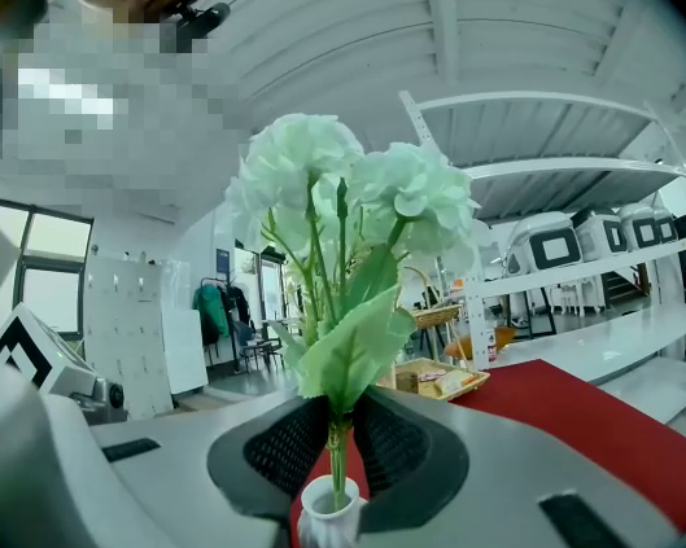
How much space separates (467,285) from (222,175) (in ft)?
8.941

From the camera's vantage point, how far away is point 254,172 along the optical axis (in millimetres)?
92

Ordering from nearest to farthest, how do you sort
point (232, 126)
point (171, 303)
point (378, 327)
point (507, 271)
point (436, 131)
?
point (378, 327) → point (507, 271) → point (436, 131) → point (232, 126) → point (171, 303)

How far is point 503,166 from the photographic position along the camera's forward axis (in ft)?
1.845

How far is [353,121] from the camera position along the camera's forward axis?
1.561m

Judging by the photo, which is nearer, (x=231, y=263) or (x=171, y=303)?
(x=171, y=303)

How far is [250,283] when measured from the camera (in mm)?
4129

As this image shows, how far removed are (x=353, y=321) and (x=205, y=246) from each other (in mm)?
3727

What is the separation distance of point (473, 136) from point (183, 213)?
355.1 cm

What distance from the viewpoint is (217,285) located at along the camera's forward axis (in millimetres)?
2866

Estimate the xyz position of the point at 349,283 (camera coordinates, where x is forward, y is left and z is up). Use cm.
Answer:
(9.6, -0.3, -0.4)

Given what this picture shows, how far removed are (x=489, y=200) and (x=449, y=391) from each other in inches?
35.85

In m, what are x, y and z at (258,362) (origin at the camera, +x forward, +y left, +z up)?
(3.015, 1.447, -1.485)

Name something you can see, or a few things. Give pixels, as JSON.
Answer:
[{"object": "flowers", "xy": [357, 198]}, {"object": "vase", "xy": [328, 535]}]

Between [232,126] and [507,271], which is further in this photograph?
[232,126]

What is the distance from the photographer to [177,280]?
2306mm

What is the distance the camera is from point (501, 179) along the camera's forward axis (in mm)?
598

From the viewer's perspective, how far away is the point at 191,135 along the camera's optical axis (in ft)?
4.803
